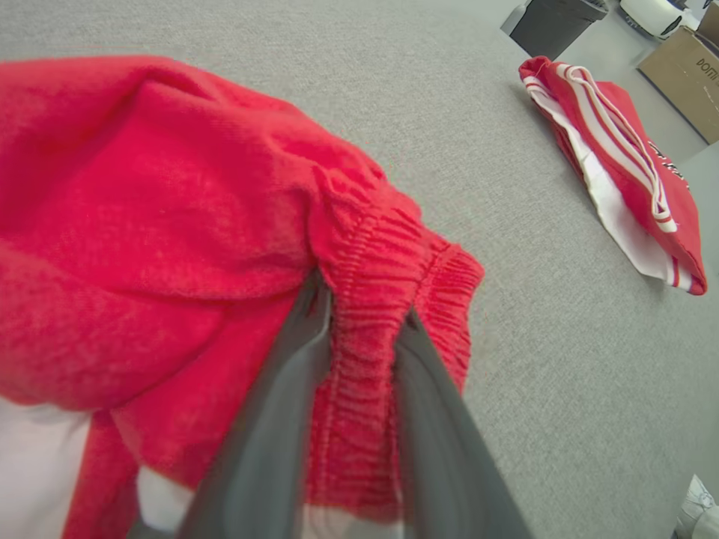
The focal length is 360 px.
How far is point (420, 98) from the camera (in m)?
0.266
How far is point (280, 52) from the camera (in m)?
0.232
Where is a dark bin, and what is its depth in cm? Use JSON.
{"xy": [556, 19], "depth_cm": 95.5}
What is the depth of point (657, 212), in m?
0.267
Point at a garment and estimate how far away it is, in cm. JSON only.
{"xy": [639, 192], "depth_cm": 28.7}
